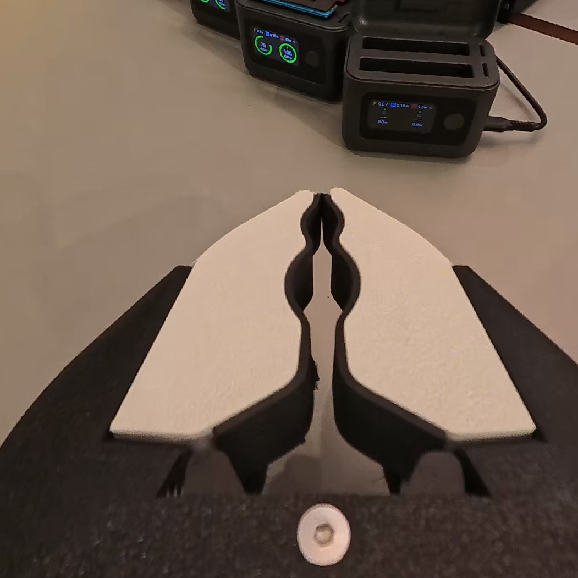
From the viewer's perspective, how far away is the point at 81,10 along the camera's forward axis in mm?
339

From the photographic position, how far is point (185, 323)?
0.279 feet

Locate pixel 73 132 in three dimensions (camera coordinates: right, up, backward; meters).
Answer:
(-0.127, 0.096, -0.264)

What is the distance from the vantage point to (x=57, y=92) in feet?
0.937

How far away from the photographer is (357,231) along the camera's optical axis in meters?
0.105

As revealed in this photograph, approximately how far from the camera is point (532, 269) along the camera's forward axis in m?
0.197

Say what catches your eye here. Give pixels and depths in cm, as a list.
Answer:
- chargers (312, 16): 22.8 cm

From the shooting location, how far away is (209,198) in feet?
0.759

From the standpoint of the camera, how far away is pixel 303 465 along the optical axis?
167 mm

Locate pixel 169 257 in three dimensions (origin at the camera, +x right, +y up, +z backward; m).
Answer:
(-0.055, 0.018, -0.215)

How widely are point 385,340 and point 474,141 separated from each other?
18.5 cm

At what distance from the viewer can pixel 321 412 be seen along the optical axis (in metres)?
0.175
